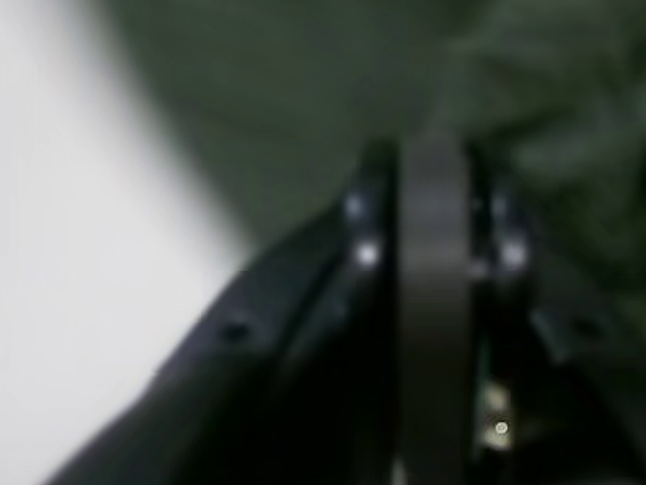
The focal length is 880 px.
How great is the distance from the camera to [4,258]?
0.199 metres

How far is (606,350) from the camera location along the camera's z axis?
0.079 metres

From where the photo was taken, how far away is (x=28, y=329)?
0.638 feet

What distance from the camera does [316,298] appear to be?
9.2 centimetres

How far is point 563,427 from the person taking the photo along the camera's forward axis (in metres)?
0.082

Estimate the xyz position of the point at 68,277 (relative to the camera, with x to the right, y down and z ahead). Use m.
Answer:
(-0.054, 0.008, 0.196)

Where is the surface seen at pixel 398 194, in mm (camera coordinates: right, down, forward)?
(9, -6, 104)

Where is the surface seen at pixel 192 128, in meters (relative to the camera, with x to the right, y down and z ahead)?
(-0.028, -0.025, 0.198)

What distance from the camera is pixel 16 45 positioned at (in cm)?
21.1

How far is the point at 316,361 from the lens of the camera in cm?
8.8

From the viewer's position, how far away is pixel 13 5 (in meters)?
0.213

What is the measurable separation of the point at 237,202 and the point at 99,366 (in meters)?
0.045

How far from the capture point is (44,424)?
0.189m
